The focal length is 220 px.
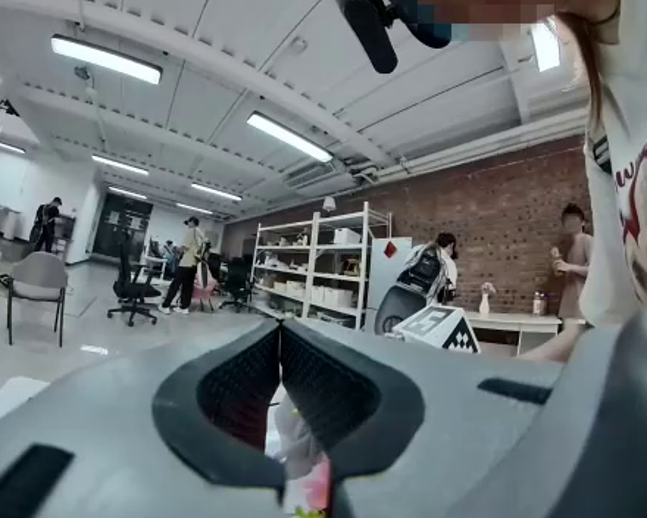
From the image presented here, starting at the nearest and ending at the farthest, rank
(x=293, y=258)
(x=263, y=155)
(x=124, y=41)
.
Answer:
(x=124, y=41)
(x=263, y=155)
(x=293, y=258)

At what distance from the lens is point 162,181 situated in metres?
4.38

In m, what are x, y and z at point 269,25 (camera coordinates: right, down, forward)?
(-0.356, -1.923, 1.193)

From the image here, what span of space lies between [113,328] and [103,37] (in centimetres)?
325.1

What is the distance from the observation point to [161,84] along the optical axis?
170.1 cm

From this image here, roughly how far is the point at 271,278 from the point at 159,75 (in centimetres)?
395.6

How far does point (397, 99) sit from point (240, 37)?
1.80 meters

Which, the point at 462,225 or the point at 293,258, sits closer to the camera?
the point at 462,225

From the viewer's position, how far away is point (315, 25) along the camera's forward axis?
1229 millimetres

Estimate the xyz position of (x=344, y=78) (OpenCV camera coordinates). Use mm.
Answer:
(302, -1817, 1851)

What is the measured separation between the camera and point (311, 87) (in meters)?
1.98

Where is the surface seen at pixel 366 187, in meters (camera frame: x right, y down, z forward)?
(0.797, -1.234, 3.843)

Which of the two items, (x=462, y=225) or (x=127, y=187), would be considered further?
(x=127, y=187)

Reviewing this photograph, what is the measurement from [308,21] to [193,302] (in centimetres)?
494.4

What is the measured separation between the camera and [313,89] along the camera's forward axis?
2.00m

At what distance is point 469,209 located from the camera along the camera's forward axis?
2663mm

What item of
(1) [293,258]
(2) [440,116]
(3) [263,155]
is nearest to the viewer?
(2) [440,116]

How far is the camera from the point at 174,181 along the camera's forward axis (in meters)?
4.47

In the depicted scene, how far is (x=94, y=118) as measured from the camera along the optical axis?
1882 mm

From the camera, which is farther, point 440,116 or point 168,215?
point 168,215

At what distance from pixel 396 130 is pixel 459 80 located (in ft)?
3.52

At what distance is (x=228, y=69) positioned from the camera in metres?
1.48

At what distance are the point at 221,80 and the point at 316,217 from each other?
98.61 inches
